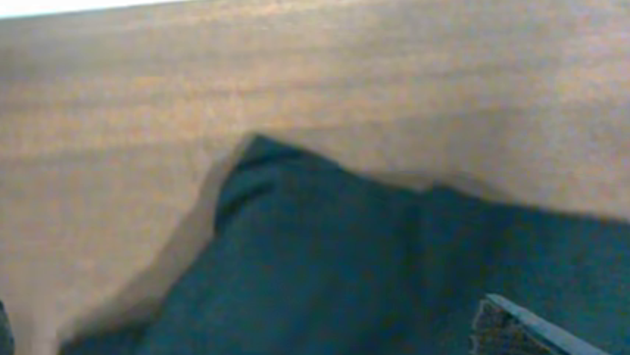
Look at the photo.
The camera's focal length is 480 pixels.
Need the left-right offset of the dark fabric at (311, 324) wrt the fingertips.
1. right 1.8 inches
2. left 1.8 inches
1
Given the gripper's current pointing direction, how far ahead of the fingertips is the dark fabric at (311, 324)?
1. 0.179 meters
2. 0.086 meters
1
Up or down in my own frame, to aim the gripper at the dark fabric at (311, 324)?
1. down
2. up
1
